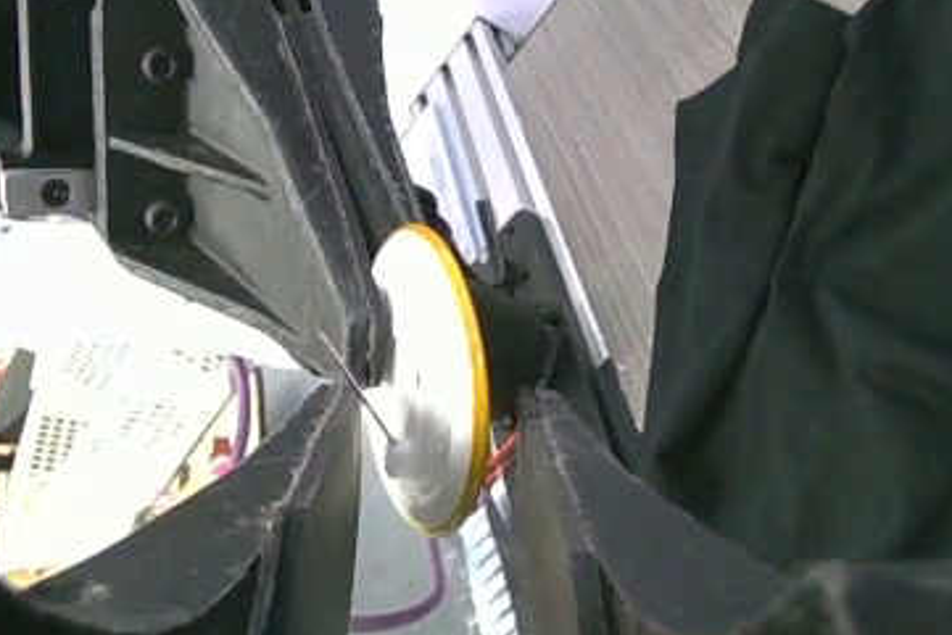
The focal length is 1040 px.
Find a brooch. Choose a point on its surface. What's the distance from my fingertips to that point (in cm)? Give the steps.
Where the fingertips would meet: at (435, 408), depth ≈ 14.9 cm
Brooch: at (446, 378), depth ≈ 14.3 cm
Ahead = object depth - fingertip depth = 14.3 - 14.9 = -0.6 cm
Right of the fingertips ≈ 0.2 cm
Down from the fingertips ≈ -0.5 cm
Distance = √(ahead² + right² + down²) = √((-0.6)² + 0.2² + (-0.5)²) = 0.8 cm
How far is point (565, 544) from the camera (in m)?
0.09
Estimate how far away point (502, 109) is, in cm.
66.3
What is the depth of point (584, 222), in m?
0.55
